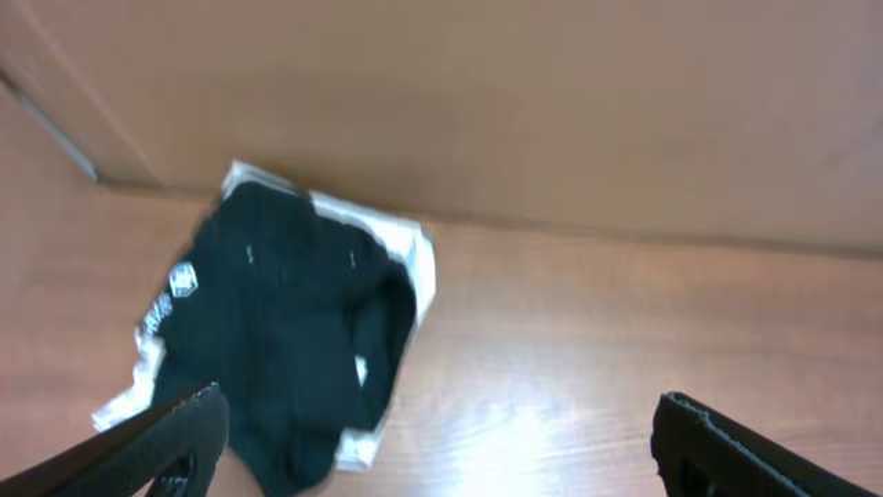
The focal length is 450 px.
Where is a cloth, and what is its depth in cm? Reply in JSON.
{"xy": [286, 322], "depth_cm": 40.1}
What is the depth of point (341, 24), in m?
0.371
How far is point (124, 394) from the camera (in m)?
0.487
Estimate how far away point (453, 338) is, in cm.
56.0
